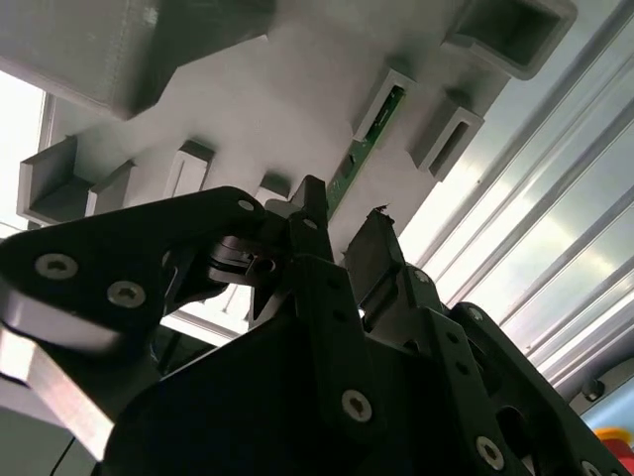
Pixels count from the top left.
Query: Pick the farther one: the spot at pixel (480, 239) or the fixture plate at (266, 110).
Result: Given the spot at pixel (480, 239) and the fixture plate at (266, 110), the farther one from the lens is the spot at pixel (480, 239).
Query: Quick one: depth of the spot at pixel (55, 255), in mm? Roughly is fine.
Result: The camera's distance to the spot at pixel (55, 255) comes out to 67 millimetres.
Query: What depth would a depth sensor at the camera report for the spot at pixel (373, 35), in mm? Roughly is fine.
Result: The camera is separated from the spot at pixel (373, 35) by 185 millimetres.
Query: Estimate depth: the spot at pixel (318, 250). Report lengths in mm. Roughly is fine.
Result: In this image, the depth of the spot at pixel (318, 250) is roughly 106 millimetres.
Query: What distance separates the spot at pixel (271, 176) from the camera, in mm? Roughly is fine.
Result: The camera depth at the spot at pixel (271, 176) is 224 millimetres.
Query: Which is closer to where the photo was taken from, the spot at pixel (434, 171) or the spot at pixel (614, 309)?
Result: Of the two, the spot at pixel (434, 171) and the spot at pixel (614, 309), the one nearest the camera is the spot at pixel (434, 171).
